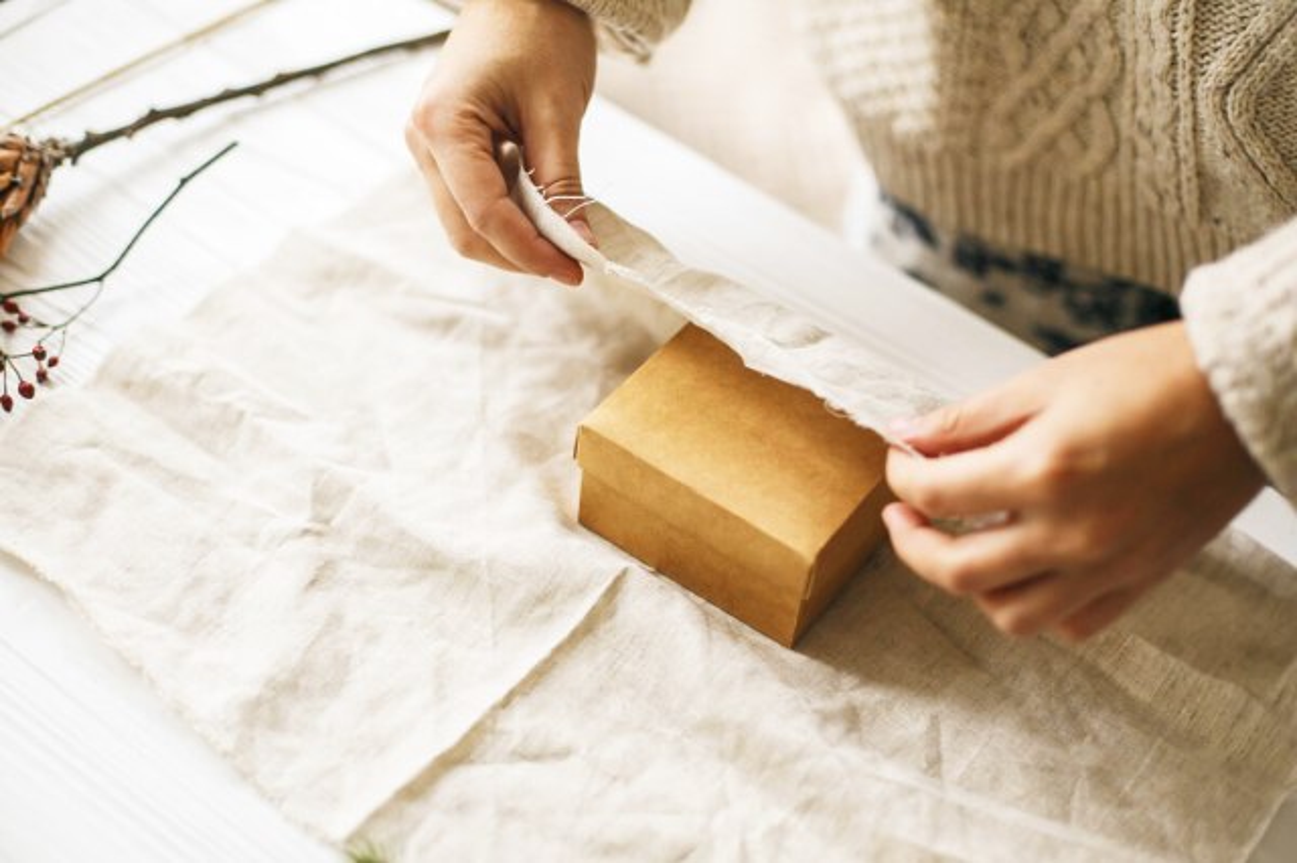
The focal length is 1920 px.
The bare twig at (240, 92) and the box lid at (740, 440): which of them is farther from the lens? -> The bare twig
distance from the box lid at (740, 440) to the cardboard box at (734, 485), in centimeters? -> 2 cm
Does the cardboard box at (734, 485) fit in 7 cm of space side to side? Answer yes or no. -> No
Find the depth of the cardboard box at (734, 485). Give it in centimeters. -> 72 cm
